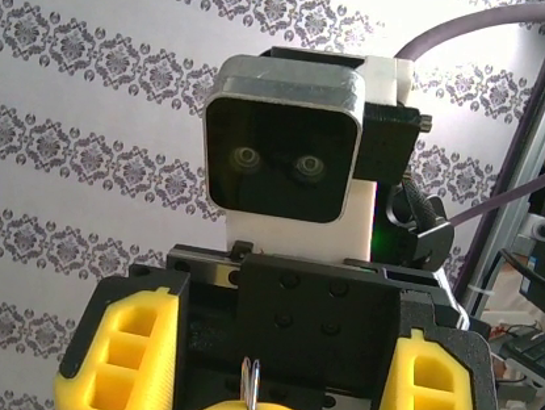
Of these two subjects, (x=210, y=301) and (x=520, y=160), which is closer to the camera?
(x=210, y=301)

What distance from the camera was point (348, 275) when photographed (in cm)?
16.9

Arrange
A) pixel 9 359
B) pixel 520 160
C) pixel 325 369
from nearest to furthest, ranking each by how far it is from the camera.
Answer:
pixel 325 369, pixel 9 359, pixel 520 160

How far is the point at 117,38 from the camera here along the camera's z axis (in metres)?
0.683

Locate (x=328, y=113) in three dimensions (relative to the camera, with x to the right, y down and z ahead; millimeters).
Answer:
(15, -24, 138)

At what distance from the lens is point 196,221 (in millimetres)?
739

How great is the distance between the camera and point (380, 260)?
0.281 meters

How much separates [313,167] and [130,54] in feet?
1.979

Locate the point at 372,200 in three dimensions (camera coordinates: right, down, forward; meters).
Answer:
(0.032, -0.001, 0.169)

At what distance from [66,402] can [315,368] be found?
0.295 ft

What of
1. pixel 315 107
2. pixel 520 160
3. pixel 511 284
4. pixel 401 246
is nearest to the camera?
pixel 315 107

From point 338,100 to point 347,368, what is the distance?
95 millimetres

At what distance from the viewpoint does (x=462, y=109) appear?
0.787 m

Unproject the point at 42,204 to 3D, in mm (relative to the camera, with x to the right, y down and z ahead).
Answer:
(-317, -1, 698)

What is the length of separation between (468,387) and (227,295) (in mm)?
88

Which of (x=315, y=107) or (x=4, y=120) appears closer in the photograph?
(x=315, y=107)

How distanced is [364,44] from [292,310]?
0.636 metres

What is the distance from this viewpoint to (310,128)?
0.467 feet

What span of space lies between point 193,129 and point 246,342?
567 millimetres

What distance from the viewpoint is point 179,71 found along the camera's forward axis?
703mm

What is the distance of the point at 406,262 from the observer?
27.6 cm

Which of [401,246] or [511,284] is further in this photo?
[511,284]

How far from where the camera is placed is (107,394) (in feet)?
0.426
